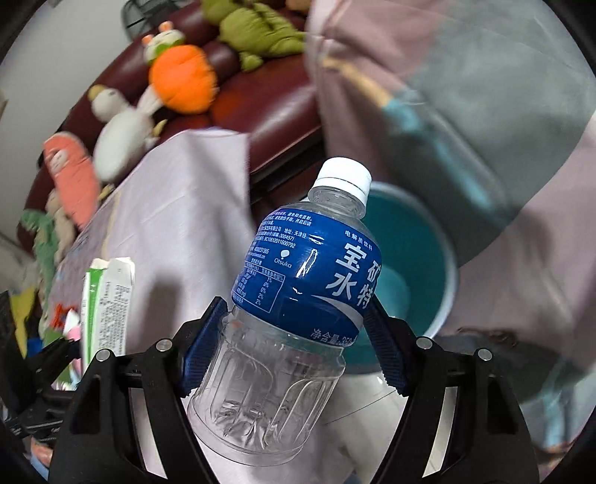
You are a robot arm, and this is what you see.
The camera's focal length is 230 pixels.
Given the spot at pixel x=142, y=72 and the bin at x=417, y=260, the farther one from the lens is the spot at pixel x=142, y=72.
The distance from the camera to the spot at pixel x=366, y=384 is 0.518m.
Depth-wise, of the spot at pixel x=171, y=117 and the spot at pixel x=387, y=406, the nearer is the spot at pixel x=387, y=406.
